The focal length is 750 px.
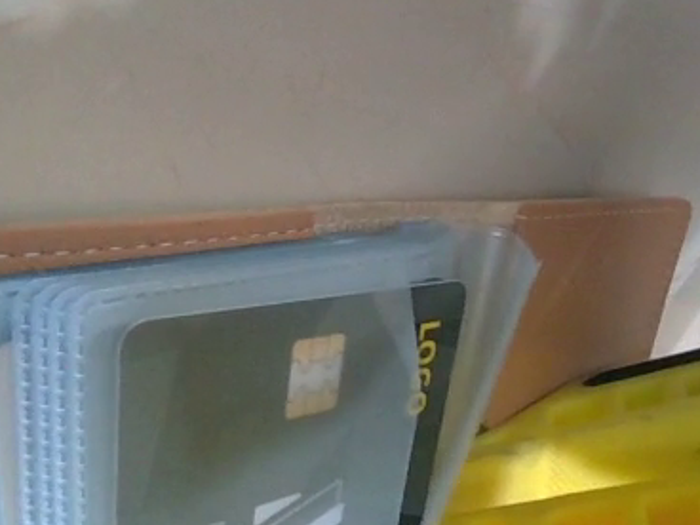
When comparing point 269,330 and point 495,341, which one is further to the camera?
point 495,341

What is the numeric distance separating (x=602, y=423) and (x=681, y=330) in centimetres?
8.1

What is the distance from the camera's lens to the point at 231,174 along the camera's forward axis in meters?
0.096

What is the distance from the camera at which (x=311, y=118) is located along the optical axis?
10.1 centimetres

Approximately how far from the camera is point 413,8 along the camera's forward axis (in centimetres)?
10.7

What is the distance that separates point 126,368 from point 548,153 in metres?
0.088

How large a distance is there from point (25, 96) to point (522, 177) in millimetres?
84

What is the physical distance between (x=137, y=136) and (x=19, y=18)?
0.017 meters

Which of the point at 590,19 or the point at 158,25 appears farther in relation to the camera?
the point at 590,19

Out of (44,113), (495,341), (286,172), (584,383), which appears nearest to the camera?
(44,113)

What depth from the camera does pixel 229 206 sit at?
9.7 cm

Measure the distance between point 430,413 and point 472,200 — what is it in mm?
37

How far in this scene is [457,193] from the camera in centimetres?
12.4

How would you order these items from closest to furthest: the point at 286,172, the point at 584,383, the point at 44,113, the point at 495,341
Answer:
the point at 44,113, the point at 286,172, the point at 495,341, the point at 584,383

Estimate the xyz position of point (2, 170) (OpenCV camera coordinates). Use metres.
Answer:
(-0.036, -0.009, 0.079)

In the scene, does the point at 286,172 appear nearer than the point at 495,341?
Yes

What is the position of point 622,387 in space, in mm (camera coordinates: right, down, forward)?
(52, 24, 140)

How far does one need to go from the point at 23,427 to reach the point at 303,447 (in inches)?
1.42

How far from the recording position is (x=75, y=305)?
0.076 metres

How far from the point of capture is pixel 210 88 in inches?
3.58

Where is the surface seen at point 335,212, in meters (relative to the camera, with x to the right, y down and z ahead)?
(-0.002, -0.007, 0.108)

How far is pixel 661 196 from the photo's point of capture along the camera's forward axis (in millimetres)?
168

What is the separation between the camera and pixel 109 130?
0.084 metres
